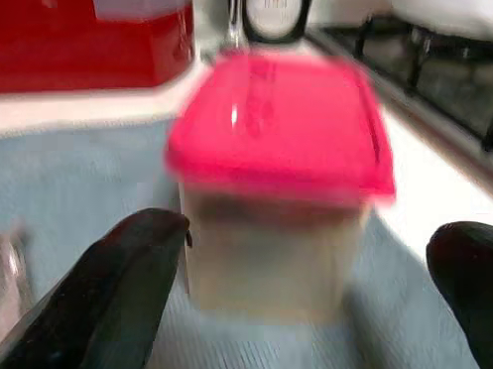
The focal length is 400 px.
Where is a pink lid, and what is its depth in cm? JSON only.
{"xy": [283, 126], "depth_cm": 12.2}
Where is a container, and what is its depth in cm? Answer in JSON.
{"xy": [278, 154], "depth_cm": 10.8}
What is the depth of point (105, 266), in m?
0.068
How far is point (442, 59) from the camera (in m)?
0.397
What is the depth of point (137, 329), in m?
0.074
